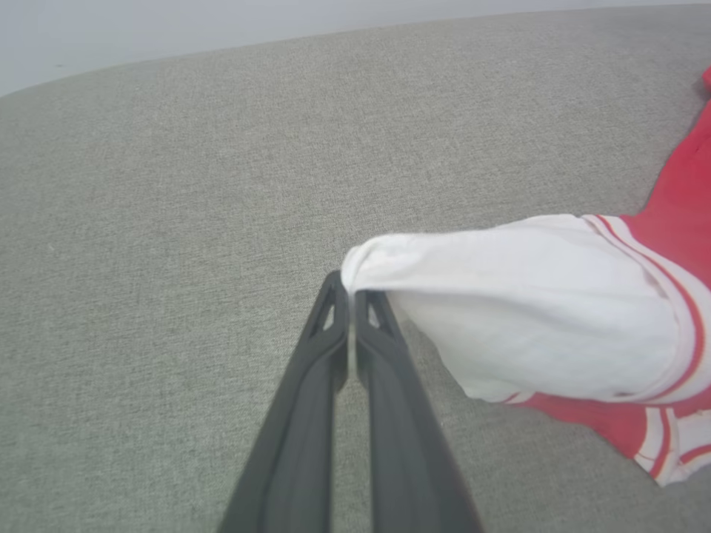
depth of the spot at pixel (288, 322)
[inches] Maybe 7.6 inches.
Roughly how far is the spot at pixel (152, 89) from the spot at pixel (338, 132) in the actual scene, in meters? ~0.199 meters
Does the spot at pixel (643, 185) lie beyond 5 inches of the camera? Yes.
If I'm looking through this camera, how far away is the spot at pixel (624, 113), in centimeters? Depth: 26.2 centimeters.
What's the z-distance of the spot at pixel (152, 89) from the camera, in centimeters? It's about 33.4 centimeters away.
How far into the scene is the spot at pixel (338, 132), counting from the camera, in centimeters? Looks like 26.8 centimeters.
